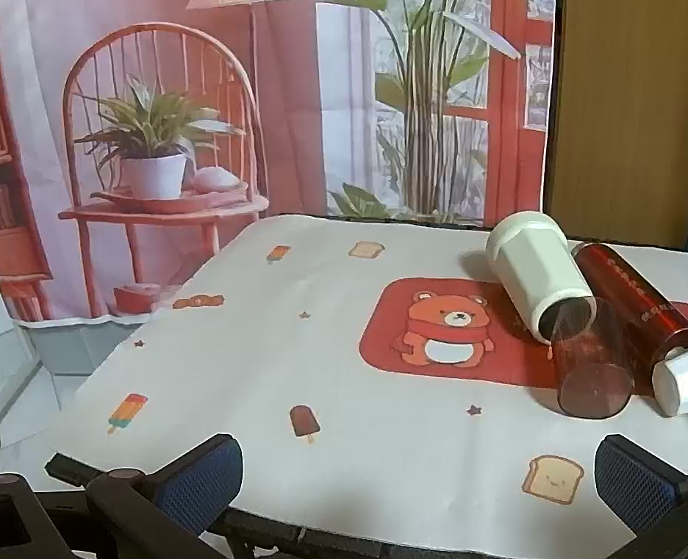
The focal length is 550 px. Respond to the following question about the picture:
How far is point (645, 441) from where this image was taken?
0.386 m

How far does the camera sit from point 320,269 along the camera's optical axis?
26.68 inches

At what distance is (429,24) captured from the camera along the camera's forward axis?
0.817m

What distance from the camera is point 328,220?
81.6 centimetres

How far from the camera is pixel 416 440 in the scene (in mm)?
418

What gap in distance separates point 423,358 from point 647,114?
525 mm

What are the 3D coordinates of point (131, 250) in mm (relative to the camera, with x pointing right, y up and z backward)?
(-445, 63, -1088)

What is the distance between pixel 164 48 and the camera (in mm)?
876

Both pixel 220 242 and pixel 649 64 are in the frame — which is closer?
pixel 649 64

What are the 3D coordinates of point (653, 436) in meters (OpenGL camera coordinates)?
(0.252, -0.128, -0.387)

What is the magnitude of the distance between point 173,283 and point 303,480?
80.5 centimetres

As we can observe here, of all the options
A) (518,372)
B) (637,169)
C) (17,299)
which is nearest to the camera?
(518,372)

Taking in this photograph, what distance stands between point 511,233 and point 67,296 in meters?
1.013

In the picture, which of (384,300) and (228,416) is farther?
(384,300)

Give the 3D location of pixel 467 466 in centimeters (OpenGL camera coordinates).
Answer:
(9.1, -14.0, -38.8)

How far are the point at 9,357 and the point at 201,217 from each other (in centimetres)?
89.8

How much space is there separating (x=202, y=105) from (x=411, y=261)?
0.506 metres

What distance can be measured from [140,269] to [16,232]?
1.072ft

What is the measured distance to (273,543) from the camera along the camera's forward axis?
347 mm

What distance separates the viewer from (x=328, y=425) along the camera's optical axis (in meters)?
0.440

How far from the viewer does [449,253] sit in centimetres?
70.0

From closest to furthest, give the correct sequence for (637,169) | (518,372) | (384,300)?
(518,372) → (384,300) → (637,169)

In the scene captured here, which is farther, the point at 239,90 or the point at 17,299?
the point at 17,299
